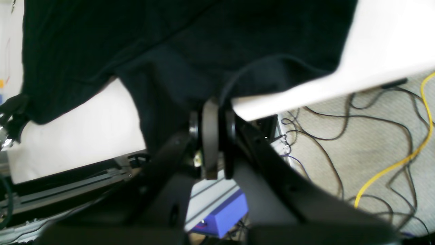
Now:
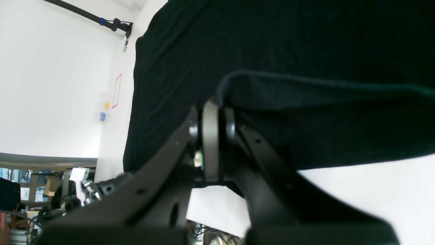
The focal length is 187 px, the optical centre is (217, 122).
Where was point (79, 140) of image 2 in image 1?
out of view
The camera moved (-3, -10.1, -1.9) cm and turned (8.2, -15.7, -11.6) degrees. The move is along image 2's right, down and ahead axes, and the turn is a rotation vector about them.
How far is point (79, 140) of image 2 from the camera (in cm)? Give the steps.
In image 1: out of view, so can't triangulate
Depth ≈ 96.8 cm
